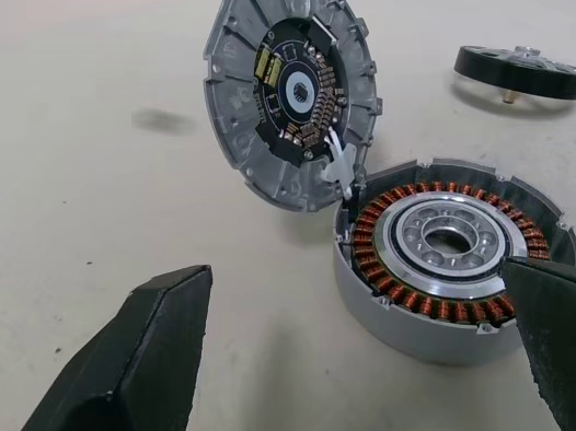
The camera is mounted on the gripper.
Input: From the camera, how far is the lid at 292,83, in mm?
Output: approximately 168mm
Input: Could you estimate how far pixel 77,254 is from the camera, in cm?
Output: approximately 20.0cm
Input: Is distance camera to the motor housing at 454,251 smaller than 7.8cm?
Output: no
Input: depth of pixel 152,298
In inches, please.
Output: approximately 3.0in
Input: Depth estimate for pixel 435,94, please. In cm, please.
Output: approximately 29.3cm
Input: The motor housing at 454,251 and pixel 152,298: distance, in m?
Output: approximately 0.135m
